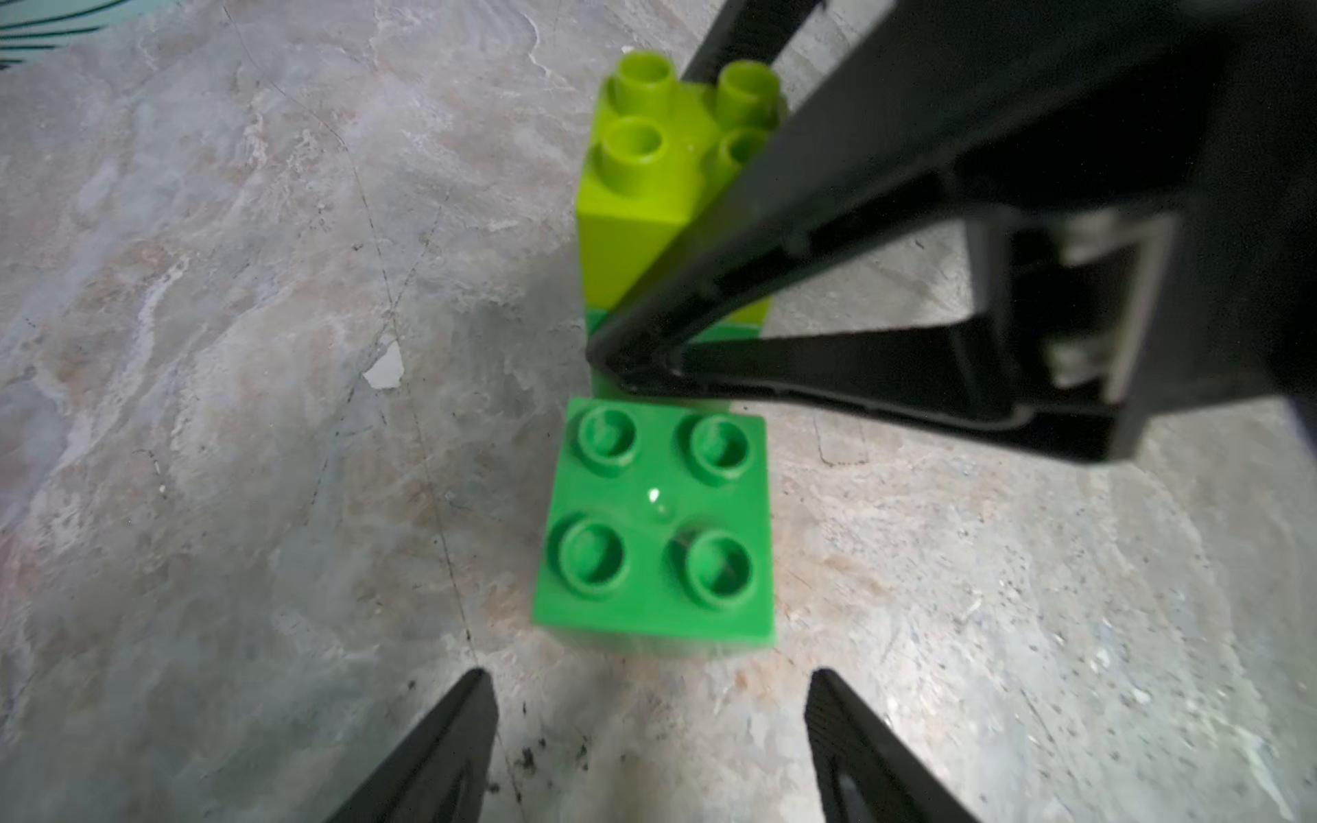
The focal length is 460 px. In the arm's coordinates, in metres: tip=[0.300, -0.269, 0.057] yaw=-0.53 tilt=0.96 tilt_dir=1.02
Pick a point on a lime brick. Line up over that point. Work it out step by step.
Lime brick: pixel (635, 213)
Spot straight below the gripper: (647, 682)
Error right in the picture ~ -0.003 m
Error up in the picture ~ 0.052 m
Picture right, in the arm's axes = (cos(yaw), sin(yaw)) = (cos(-0.53), sin(-0.53)) = (0.863, -0.506)
Picture up, in the arm's axes = (-sin(yaw), cos(yaw)) = (0.506, 0.863)
Move = error right * picture right + error up * picture up = -0.003 * (0.863, -0.506) + 0.052 * (0.506, 0.863) = (0.024, 0.046) m
New position = tip + move = (0.300, -0.269) + (0.024, 0.046) = (0.324, -0.223) m
Distance to move = sqrt(0.024**2 + 0.046**2) = 0.052 m
Lined up already (within 0.02 m)? 0.052 >= 0.02, so no
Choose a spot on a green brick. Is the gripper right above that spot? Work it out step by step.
Green brick: pixel (654, 534)
Spot straight below the gripper: (647, 682)
Error right in the picture ~ 0.000 m
Error up in the picture ~ 0.015 m
Picture right, in the arm's axes = (cos(yaw), sin(yaw)) = (cos(-0.53), sin(-0.53)) = (0.863, -0.506)
Picture up, in the arm's axes = (-sin(yaw), cos(yaw)) = (0.506, 0.863)
Move = error right * picture right + error up * picture up = 0.000 * (0.863, -0.506) + 0.015 * (0.506, 0.863) = (0.008, 0.013) m
New position = tip + move = (0.300, -0.269) + (0.008, 0.013) = (0.308, -0.256) m
Distance to move = sqrt(0.008**2 + 0.013**2) = 0.015 m
Lined up (within 0.02 m)? 0.015 < 0.02, so yes
